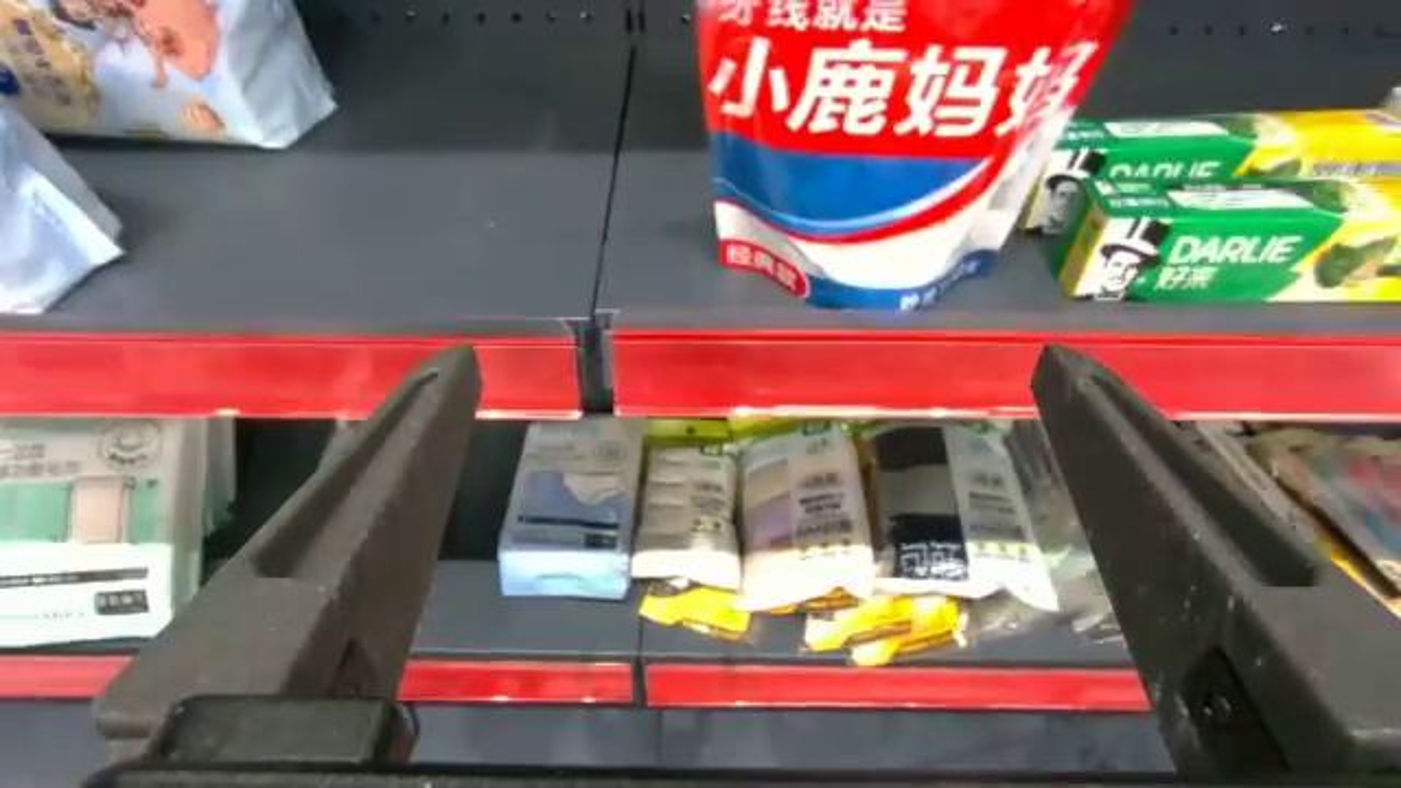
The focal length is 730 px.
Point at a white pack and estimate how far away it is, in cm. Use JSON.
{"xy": [804, 522], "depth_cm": 65.2}
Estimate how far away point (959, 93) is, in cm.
23.9
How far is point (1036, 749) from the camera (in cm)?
89.8
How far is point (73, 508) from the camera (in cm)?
64.0
